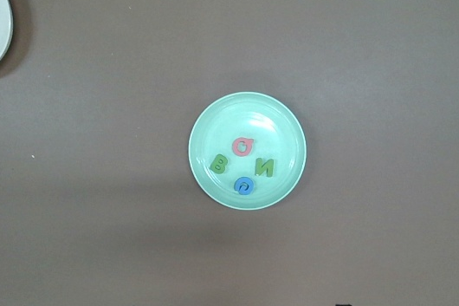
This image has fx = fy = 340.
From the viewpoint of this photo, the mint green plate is 0.581 meters away.
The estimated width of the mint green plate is 0.197 meters.
